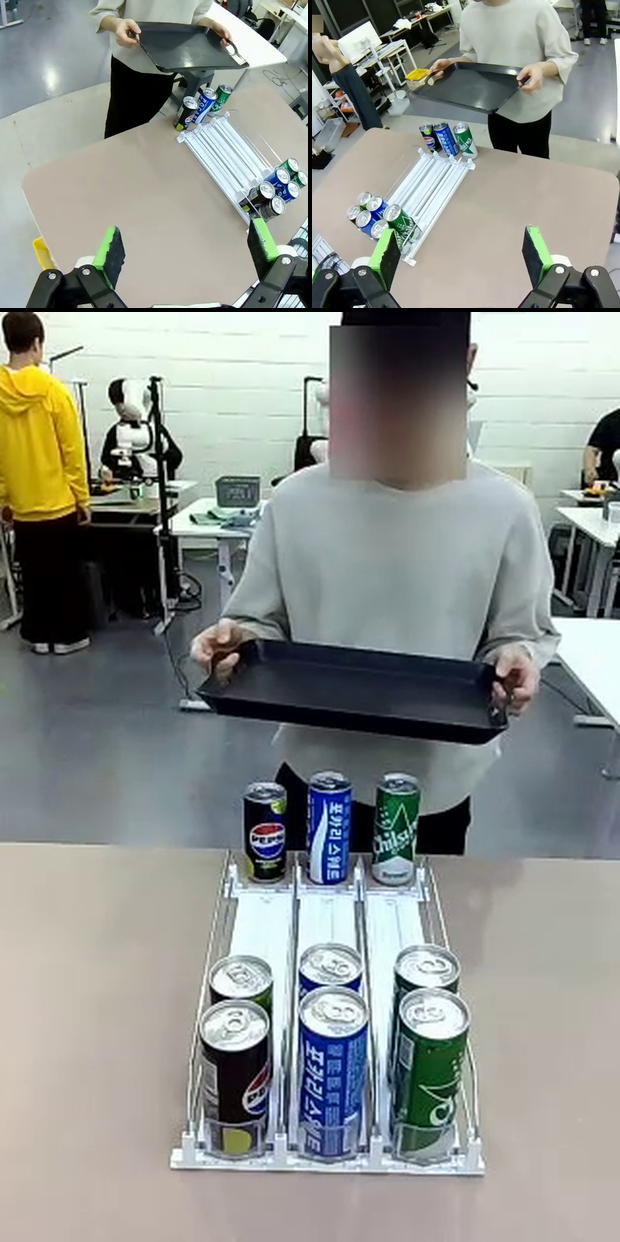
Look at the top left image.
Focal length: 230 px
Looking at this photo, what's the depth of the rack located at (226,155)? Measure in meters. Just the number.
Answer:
0.751
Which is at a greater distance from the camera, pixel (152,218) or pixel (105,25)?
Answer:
pixel (105,25)
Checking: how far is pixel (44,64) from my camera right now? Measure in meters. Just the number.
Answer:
1.992
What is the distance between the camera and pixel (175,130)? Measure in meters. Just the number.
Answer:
0.757
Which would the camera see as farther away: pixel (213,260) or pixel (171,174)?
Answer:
pixel (171,174)
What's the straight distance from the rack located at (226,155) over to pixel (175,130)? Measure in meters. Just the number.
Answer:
0.190
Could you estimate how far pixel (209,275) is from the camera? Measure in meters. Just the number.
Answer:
0.542
